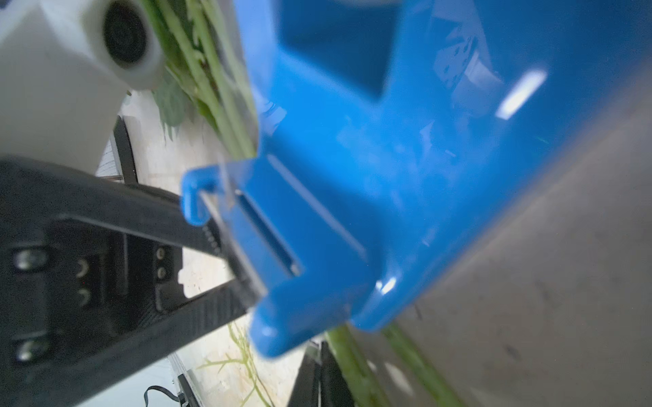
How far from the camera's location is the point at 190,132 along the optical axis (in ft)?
0.528

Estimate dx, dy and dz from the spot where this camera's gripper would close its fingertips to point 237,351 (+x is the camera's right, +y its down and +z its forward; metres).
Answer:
(-0.067, 0.053, 0.084)

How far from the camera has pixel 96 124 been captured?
9.7cm

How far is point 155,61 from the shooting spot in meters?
0.095

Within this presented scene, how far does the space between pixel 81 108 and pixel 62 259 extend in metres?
0.062

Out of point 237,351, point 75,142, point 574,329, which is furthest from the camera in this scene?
point 237,351

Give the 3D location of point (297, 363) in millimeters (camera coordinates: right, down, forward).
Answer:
(-12, 71, 114)

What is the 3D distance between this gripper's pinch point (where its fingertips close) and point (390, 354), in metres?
0.033

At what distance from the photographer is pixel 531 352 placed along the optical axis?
45 millimetres

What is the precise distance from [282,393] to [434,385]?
0.348 ft

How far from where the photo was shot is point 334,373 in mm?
73

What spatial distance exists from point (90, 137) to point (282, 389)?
151 mm

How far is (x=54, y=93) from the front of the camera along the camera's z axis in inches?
3.12

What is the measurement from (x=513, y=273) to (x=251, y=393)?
0.652 ft

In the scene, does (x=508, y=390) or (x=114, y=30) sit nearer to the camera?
(x=508, y=390)

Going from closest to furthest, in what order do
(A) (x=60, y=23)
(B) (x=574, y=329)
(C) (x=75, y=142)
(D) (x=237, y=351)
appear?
(B) (x=574, y=329)
(A) (x=60, y=23)
(C) (x=75, y=142)
(D) (x=237, y=351)

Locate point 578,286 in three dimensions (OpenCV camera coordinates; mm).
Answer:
(43, 12, 38)

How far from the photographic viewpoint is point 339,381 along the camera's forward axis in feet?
0.229

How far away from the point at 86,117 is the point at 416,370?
14.7cm

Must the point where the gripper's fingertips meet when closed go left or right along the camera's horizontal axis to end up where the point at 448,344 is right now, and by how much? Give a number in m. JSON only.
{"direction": "right", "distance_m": 0.031}

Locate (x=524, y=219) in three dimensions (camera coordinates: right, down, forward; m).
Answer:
(0.037, 0.002, 0.042)

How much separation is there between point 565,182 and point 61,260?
113mm

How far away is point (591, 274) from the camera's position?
0.122ft

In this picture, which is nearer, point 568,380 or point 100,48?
point 568,380

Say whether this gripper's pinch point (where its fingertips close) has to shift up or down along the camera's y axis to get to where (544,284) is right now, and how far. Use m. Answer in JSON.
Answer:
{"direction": "up", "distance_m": 0.038}

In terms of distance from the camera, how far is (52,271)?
0.059 meters
